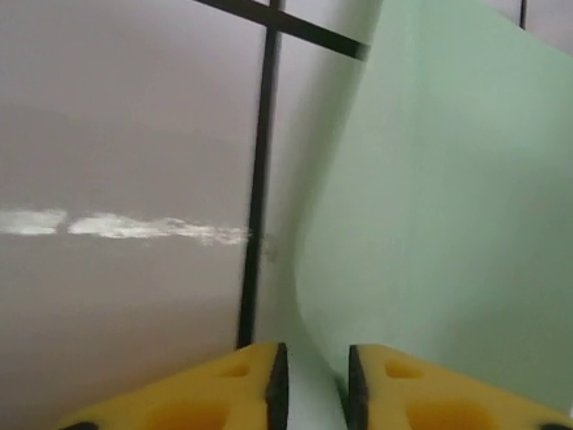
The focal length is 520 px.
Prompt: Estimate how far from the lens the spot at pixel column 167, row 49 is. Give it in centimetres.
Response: I'd estimate 8.5 cm.

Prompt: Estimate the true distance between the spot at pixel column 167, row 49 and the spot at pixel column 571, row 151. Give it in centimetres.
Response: Just about 16.6 cm.

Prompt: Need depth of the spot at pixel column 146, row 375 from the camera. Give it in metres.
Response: That's 0.088 m.

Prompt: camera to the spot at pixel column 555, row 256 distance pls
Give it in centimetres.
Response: I'd say 18.6 cm.

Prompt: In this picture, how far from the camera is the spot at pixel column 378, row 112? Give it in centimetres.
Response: Approximately 11.9 cm.

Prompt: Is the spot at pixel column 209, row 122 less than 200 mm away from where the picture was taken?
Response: yep

